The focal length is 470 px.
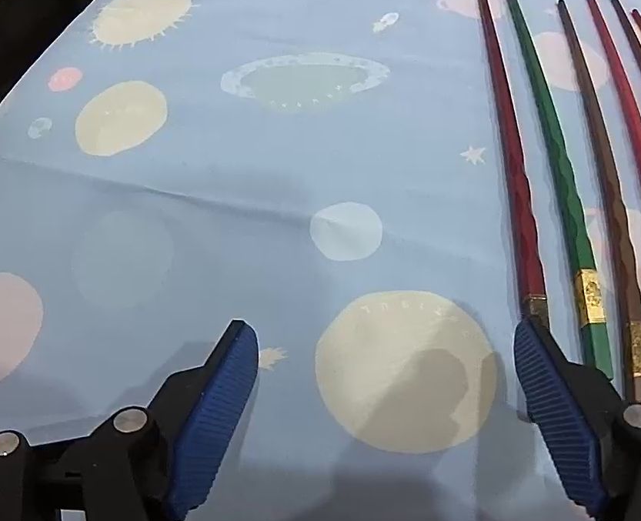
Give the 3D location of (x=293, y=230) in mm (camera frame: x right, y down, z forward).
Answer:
(-9, -10, 163)

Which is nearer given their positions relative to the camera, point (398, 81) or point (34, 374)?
point (34, 374)

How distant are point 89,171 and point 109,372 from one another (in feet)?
0.289

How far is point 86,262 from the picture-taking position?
0.529 feet

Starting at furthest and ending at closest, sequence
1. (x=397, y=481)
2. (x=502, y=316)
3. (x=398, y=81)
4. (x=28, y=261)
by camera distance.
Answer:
(x=398, y=81)
(x=28, y=261)
(x=502, y=316)
(x=397, y=481)

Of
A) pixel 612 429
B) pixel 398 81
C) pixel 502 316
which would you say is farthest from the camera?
pixel 398 81

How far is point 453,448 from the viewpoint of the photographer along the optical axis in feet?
0.409

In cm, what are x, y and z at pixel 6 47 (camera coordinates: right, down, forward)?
(-44.3, -26.6, 49.5)

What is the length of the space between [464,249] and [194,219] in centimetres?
9.6

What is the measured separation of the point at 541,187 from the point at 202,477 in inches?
5.92

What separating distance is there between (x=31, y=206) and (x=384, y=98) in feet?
0.523

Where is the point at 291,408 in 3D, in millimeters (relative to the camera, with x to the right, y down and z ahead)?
(-9, 43, 134)

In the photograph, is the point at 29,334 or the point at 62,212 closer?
the point at 29,334

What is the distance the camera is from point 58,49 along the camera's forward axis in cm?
23.0

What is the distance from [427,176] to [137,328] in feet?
0.381

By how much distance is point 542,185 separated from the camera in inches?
6.46

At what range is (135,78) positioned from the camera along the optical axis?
208 mm

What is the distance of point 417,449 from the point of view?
12.6 centimetres

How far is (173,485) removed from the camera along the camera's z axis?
71 mm

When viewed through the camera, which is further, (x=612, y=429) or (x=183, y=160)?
(x=183, y=160)

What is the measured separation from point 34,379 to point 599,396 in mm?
166

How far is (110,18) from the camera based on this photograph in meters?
0.238

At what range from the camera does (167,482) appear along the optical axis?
0.071m
